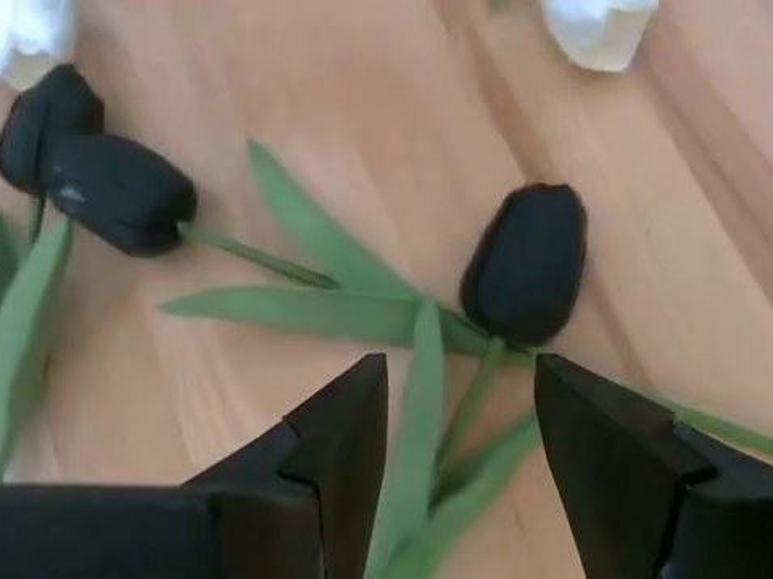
finger-to-black tulips near x=116, y=192 gap	12.2 cm
